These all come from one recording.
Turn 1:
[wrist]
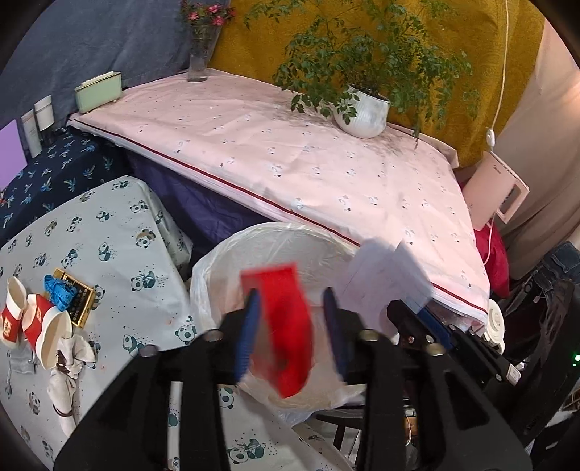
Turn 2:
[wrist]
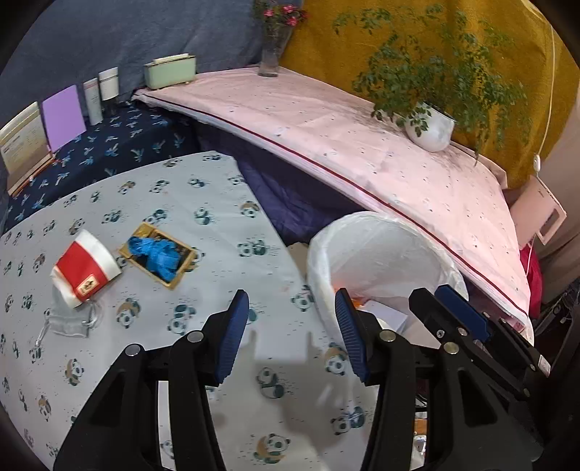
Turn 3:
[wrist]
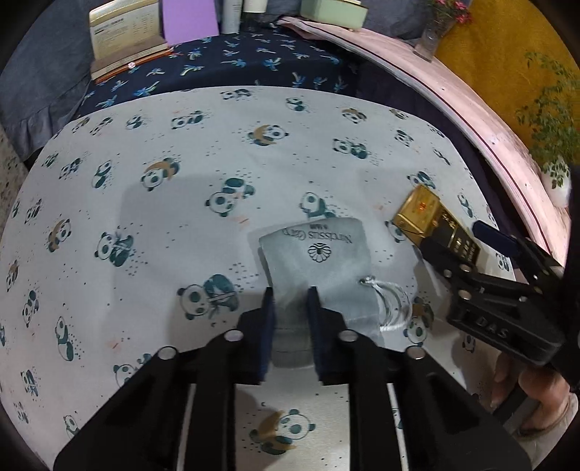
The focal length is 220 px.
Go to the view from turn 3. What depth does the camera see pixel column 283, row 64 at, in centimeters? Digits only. 37.8
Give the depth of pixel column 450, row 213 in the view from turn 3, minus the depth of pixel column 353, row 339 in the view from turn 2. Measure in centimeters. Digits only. 10.0
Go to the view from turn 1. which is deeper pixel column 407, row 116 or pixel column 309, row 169 pixel column 407, row 116
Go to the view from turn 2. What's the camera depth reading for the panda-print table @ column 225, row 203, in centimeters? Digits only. 31.1
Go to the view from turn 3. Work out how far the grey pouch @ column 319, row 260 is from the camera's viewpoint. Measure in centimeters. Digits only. 12.8
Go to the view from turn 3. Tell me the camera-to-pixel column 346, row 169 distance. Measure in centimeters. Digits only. 18.0
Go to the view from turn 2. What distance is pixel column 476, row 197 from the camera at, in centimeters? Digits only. 45.1
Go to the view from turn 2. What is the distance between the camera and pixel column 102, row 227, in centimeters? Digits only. 24.1
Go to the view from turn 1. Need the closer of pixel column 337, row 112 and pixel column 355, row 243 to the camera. pixel column 355, row 243
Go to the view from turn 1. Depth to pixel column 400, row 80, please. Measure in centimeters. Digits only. 37.3
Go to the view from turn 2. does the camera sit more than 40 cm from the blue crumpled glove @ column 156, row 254 No
